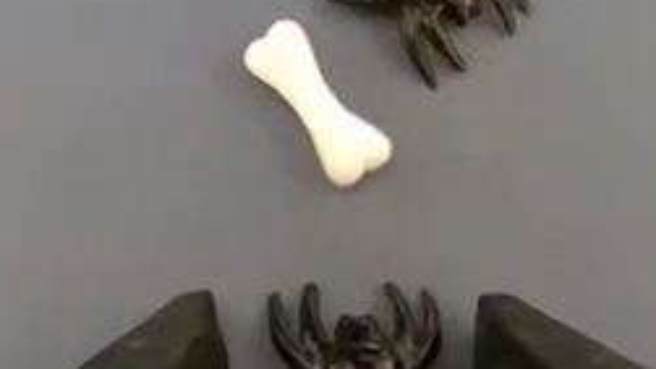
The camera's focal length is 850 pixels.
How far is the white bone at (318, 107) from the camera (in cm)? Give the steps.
Physical size ≈ 2.4 cm
Edges: (262, 36), (370, 173)
Size in the image = √((370 - 262)² + (173 - 36)²) = 174 px
Distance = focal length × physical size / size in the image = 850 × 2.4 / 174 = 11.7 cm
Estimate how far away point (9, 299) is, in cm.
10.8
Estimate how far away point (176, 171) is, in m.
0.114
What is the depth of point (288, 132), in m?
0.117
